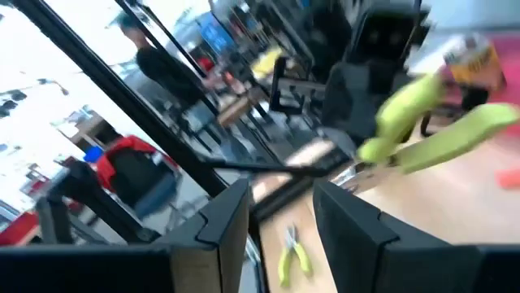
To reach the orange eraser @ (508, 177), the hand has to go right.
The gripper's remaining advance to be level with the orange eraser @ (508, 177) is 24.0cm.
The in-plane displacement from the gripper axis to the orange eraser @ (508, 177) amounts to 34.7cm right and 12.1cm down.
